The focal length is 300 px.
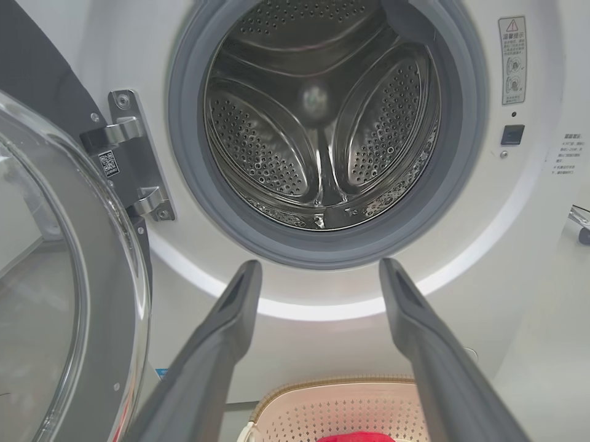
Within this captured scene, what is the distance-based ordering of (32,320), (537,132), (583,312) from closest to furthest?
(32,320) < (537,132) < (583,312)

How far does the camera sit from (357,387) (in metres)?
0.426

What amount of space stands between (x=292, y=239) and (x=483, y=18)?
30.6 centimetres

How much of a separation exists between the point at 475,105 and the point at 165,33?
296mm

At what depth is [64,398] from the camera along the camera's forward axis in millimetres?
218

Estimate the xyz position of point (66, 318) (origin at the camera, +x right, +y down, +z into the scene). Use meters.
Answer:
(-0.161, 0.069, 0.221)

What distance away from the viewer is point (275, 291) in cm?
42.0

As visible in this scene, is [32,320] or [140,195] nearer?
[32,320]

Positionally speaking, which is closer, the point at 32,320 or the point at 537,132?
the point at 32,320

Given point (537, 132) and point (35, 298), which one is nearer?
point (35, 298)

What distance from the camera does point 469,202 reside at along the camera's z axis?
13.59 inches

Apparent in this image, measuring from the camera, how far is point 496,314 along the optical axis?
421 mm

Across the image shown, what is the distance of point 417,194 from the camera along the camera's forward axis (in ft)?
1.194

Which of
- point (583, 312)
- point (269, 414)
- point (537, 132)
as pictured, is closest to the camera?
point (537, 132)

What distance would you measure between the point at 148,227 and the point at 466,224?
38.0 centimetres

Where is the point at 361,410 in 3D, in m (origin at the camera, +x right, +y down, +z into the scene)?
(0.100, 0.282, 0.445)

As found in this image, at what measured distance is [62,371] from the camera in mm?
219

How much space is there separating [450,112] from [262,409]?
430mm

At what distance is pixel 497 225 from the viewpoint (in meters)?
0.350

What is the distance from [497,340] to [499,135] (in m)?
0.333

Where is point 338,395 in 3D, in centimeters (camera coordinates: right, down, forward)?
(6.4, 25.1, 43.5)

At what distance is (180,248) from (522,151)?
409 mm

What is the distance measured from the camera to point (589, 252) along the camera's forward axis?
0.823m
